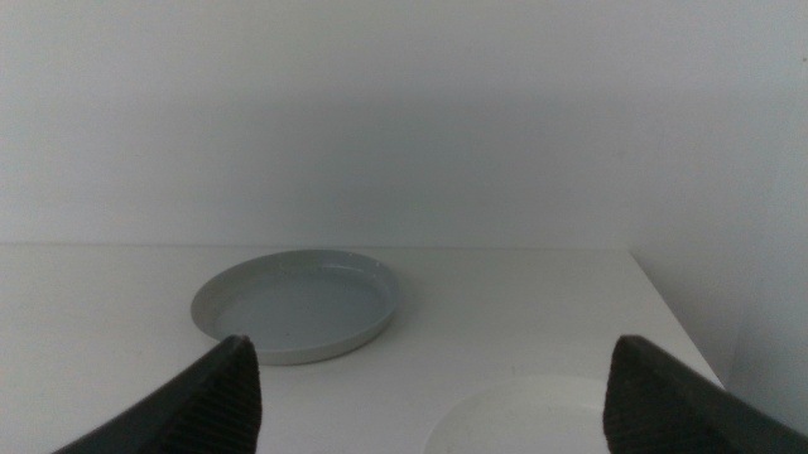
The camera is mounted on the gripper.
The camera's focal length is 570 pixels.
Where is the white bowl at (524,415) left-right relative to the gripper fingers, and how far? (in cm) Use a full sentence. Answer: Laterally, the white bowl at (524,415) lies away from the gripper tips by 8cm right.
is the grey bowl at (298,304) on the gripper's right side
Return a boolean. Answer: False
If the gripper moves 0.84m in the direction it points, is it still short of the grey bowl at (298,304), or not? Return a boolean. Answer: False
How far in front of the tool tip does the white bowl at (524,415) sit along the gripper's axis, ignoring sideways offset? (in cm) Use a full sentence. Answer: The white bowl at (524,415) lies ahead of the gripper tips, along the gripper axis, by 23cm.
